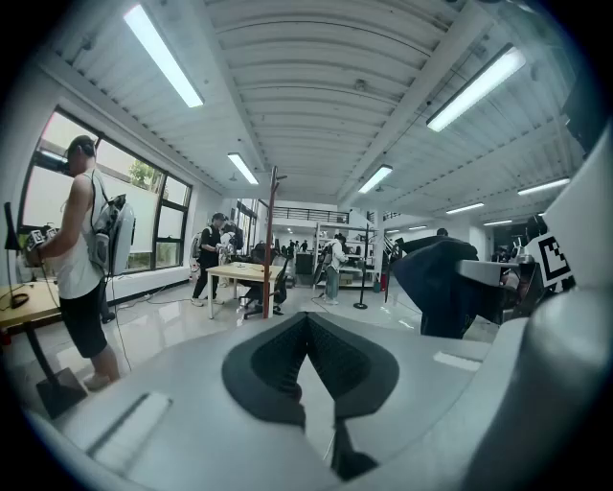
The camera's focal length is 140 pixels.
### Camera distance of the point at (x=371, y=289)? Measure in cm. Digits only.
399.0

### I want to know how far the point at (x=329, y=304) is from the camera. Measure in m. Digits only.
2.806

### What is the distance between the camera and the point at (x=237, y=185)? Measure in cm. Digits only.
401.5

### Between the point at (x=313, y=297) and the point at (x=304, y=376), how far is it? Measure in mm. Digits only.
2110

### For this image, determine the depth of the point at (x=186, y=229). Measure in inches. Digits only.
122.5

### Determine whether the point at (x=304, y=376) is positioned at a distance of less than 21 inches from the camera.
No.

